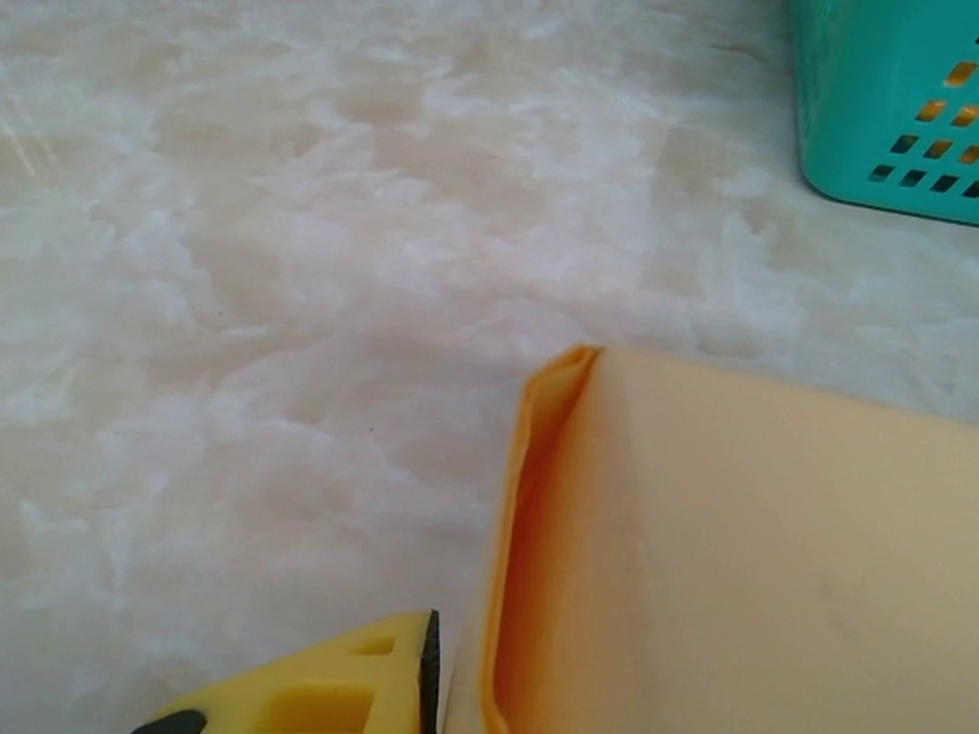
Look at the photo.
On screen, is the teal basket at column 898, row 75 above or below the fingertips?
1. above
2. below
1. above
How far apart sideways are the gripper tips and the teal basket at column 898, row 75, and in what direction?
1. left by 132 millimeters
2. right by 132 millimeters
2. right by 132 millimeters
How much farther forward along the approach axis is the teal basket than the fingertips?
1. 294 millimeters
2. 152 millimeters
2. 152 millimeters
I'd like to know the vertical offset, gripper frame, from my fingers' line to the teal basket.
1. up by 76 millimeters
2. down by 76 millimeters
1. up by 76 millimeters
